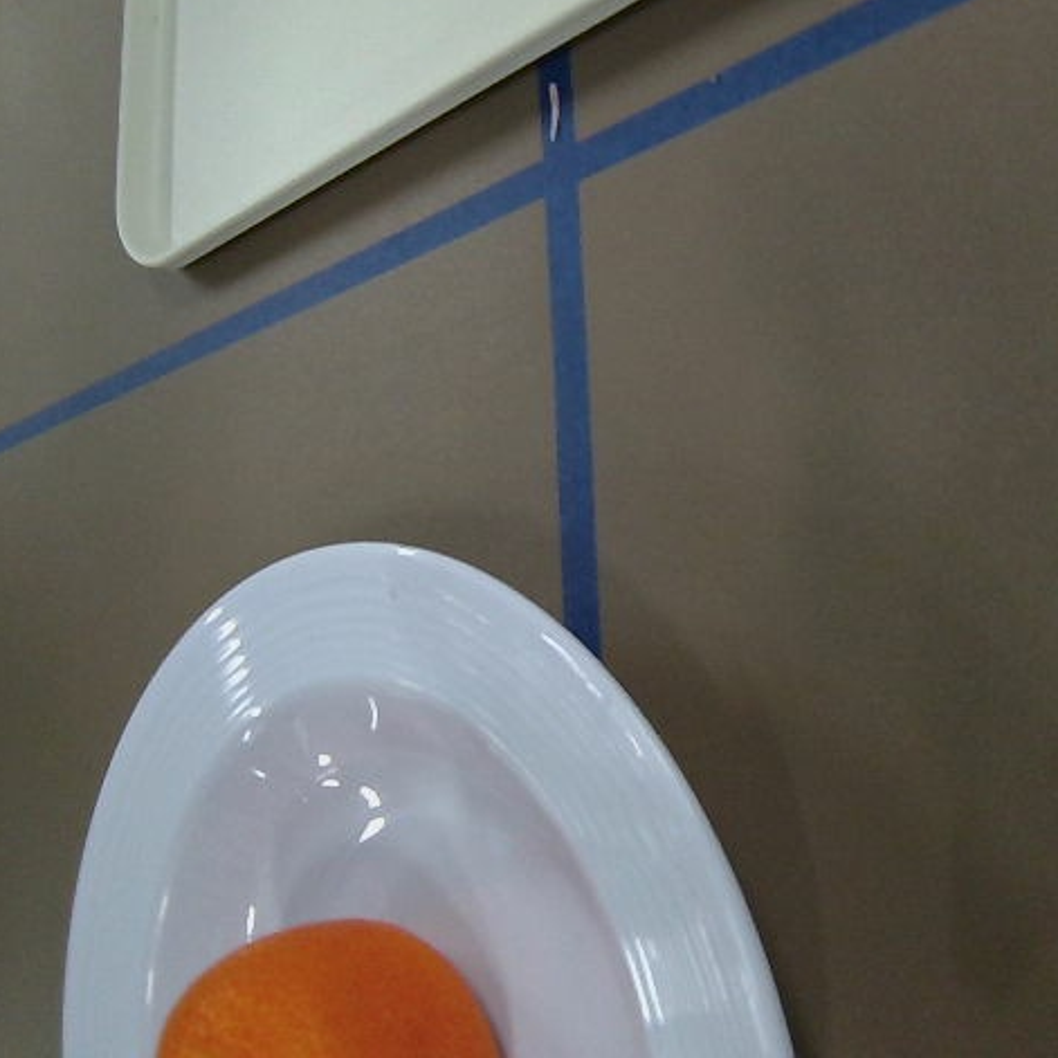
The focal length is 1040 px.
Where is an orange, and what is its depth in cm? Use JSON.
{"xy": [349, 989], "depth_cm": 20.6}
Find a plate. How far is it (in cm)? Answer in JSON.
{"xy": [374, 737], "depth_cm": 23.6}
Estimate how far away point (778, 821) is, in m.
0.194
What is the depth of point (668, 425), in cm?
22.2
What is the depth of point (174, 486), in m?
0.351
